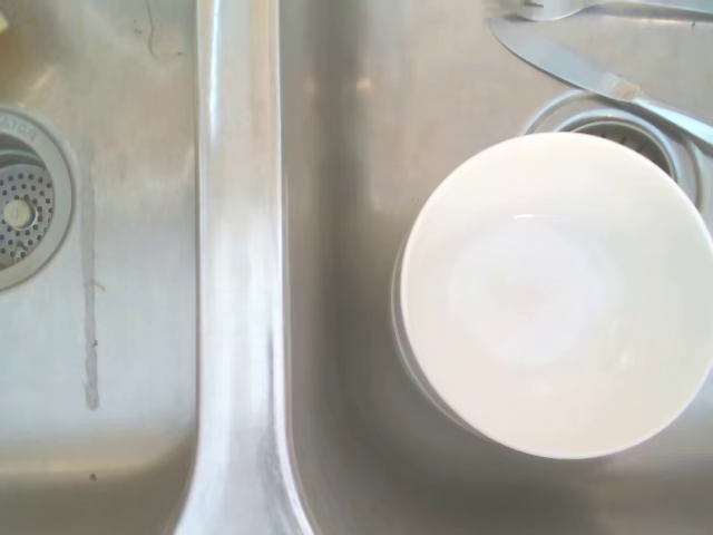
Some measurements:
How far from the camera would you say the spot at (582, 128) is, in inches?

16.5 inches

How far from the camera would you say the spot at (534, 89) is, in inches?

16.5 inches

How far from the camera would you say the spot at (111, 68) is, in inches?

16.5 inches

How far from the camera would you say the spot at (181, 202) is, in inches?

16.3 inches

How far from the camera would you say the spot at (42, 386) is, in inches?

16.1 inches

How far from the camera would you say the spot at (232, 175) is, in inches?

8.7 inches

